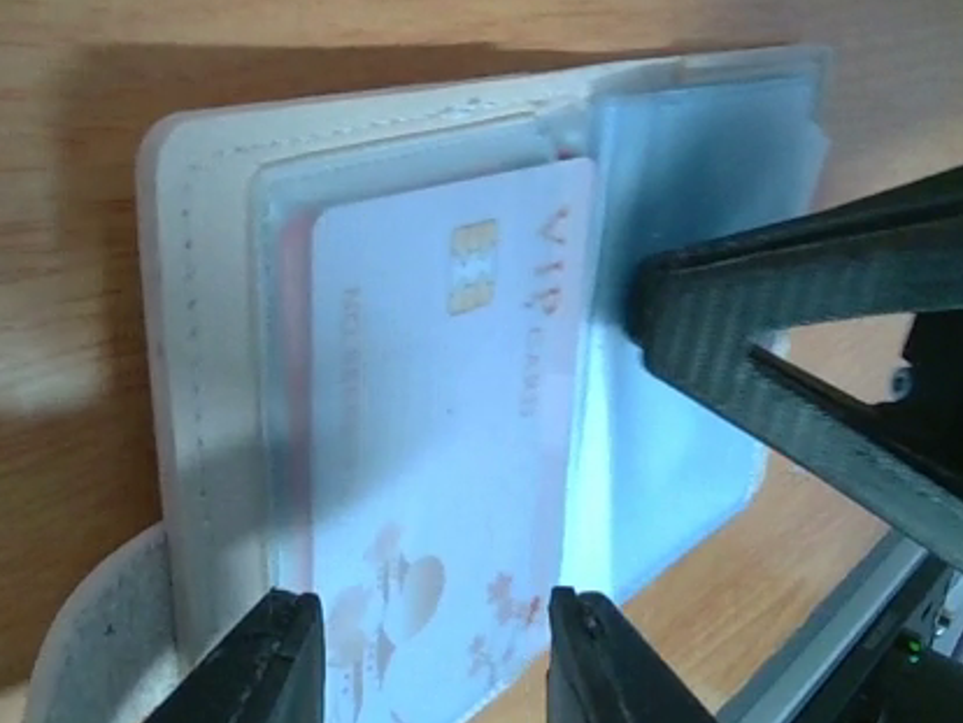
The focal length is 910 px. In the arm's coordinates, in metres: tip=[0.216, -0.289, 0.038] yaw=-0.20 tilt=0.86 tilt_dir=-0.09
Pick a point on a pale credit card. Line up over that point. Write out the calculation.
Pale credit card: pixel (438, 419)
Going straight down, the gripper lands at: (311, 564)
Gap right in the picture ≈ 0.022 m
Gap up in the picture ≈ 0.012 m
Picture right, in the arm's axes = (cos(yaw), sin(yaw)) = (cos(-0.20), sin(-0.20)) = (0.980, -0.199)
Picture up, in the arm's axes = (-sin(yaw), cos(yaw)) = (0.199, 0.980)
Move = gap right × picture right + gap up × picture up = 0.022 × (0.980, -0.199) + 0.012 × (0.199, 0.980) = (0.024, 0.007) m
Target = tip + move = (0.216, -0.289) + (0.024, 0.007) = (0.240, -0.282) m
Length of the move = √(0.024² + 0.007²) = 0.025 m
Lined up already (within 0.02 m)? 0.025 ≥ 0.02, so no
